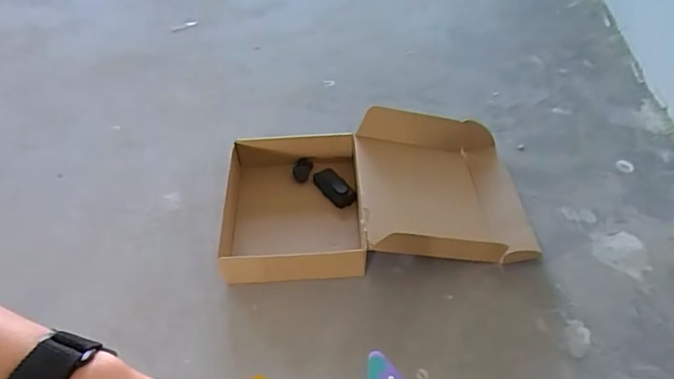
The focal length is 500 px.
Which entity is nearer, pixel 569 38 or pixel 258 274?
pixel 258 274

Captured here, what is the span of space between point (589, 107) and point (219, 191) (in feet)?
2.983

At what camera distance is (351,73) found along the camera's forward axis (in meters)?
1.310

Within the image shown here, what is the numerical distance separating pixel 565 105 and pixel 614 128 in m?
0.125

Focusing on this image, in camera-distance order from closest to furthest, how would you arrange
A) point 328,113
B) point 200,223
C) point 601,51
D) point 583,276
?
point 583,276 < point 200,223 < point 328,113 < point 601,51

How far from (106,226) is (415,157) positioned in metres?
0.665

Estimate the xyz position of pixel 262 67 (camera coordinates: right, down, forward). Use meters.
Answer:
(-0.195, -0.317, 1.305)

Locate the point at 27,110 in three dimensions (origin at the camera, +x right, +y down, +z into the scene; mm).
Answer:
(-808, -206, 1308)

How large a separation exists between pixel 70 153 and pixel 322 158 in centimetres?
58.5

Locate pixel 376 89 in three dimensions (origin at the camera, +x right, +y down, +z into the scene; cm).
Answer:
(10.0, -25.4, 126.7)

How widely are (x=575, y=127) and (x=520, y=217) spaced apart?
366 mm

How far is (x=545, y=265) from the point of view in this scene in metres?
0.928

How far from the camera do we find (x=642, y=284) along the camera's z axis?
2.926 feet

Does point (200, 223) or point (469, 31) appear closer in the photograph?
point (200, 223)

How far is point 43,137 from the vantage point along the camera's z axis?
121.6 centimetres

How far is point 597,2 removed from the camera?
158.4 cm

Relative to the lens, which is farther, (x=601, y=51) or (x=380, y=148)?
(x=601, y=51)

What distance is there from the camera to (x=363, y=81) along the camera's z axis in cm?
129.3

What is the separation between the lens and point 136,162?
1123mm

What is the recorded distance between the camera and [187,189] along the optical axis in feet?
3.530

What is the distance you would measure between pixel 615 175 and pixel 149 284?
98.3cm

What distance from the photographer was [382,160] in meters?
1.041

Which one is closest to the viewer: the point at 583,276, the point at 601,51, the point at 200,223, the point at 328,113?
the point at 583,276
